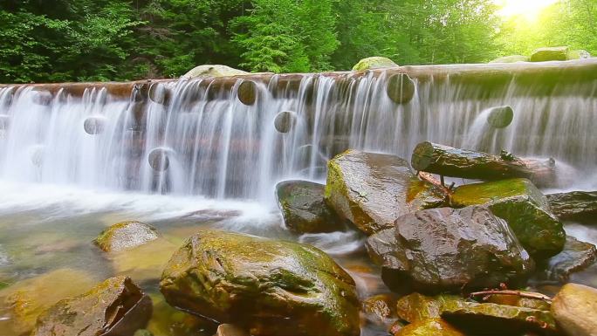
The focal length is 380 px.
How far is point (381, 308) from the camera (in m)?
3.027
